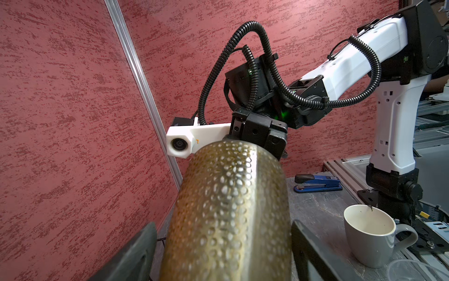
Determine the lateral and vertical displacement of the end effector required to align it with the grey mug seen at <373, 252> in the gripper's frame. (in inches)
right 12.1 inches, down 9.9 inches
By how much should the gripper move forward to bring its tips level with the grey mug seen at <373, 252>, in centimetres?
12.7 centimetres
